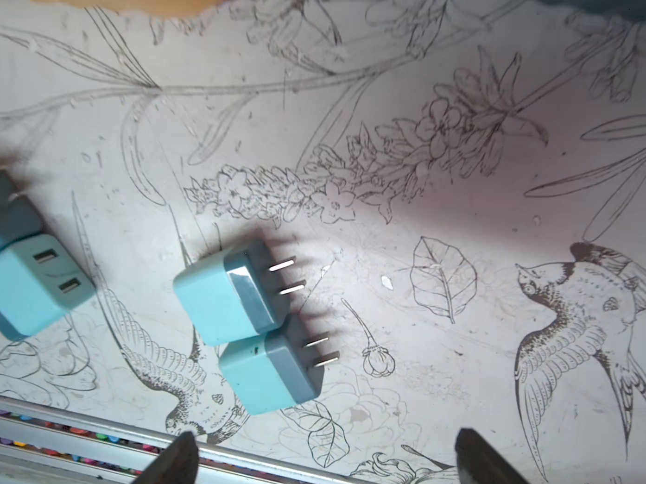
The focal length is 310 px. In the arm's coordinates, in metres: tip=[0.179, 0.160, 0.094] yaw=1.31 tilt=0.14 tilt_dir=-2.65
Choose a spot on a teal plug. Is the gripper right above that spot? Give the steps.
Teal plug: pixel (270, 365)
Spot straight below the gripper: (345, 310)
Gap right in the image ≈ -0.037 m
Gap up in the image ≈ -0.018 m
Image right, in the arm's axes = (cos(yaw), sin(yaw)) = (cos(1.31), sin(1.31)) = (0.258, 0.966)
Image up, in the arm's axes = (-sin(yaw), cos(yaw)) = (-0.966, 0.258)
Move = gap right × image right + gap up × image up = -0.037 × (0.258, 0.966) + (-0.018) × (-0.966, 0.258) = (0.008, -0.040) m
Goal = tip + move = (0.179, 0.160) + (0.008, -0.040) = (0.187, 0.120) m
Length of the move = √(0.008² + (-0.040)²) = 0.041 m
Lined up (within 0.02 m)? 0.041 ≥ 0.02, so no
